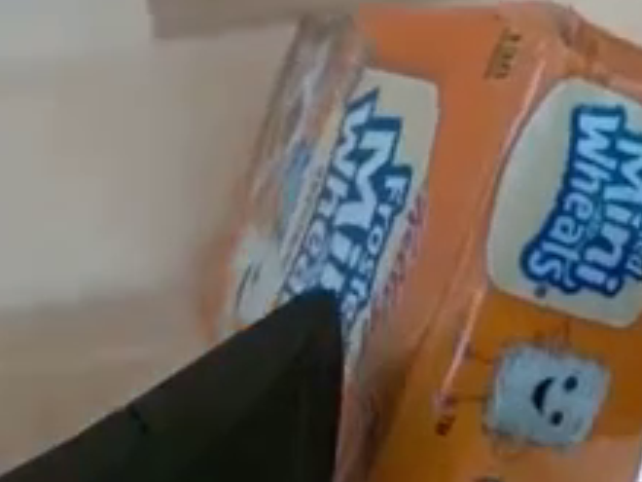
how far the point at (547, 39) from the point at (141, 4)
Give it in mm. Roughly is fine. 117 mm.
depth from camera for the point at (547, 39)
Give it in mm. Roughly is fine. 92 mm.
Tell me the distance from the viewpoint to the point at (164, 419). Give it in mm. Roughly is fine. 76 mm.
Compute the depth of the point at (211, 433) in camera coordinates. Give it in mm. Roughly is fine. 73 mm.
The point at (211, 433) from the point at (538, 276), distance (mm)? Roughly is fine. 39 mm.
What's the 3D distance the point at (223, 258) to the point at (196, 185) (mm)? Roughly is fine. 16 mm.
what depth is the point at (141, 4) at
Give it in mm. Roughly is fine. 190 mm.
